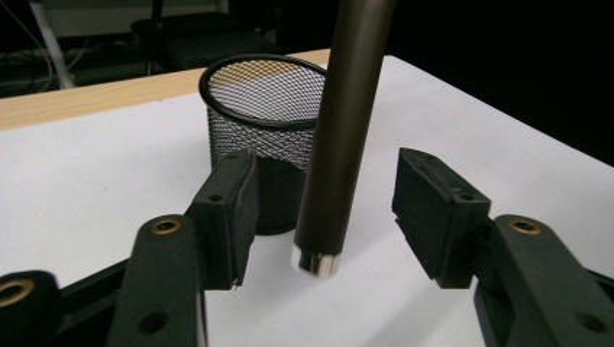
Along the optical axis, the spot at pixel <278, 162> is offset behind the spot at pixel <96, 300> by 12.1 centimeters.
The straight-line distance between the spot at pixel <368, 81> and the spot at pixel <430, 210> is 4.8 centimeters.
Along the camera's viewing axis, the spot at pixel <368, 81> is 10.6 centimeters out.
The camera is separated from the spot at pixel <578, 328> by 4.5 centimeters.
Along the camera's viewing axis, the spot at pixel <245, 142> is 17.5 centimeters out.
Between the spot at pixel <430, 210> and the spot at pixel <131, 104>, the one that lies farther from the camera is the spot at pixel <131, 104>.
